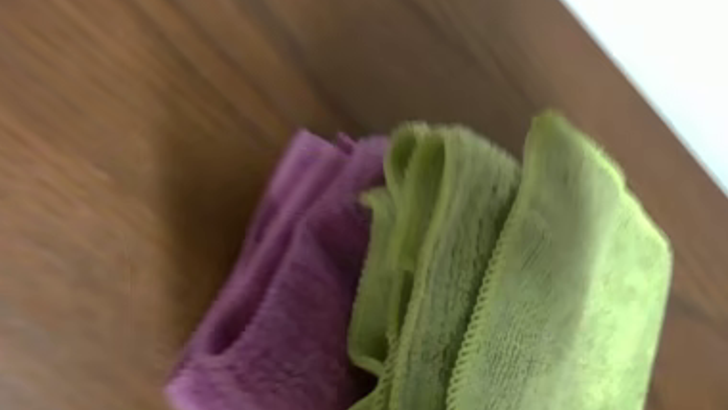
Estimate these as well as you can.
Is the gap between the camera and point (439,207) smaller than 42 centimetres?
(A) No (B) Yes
(B)
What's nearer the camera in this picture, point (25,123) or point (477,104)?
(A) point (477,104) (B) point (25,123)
(B)
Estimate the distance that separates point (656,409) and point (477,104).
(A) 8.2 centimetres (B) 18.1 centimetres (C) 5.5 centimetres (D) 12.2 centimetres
(B)
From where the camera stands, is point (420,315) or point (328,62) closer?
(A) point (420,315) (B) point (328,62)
(A)
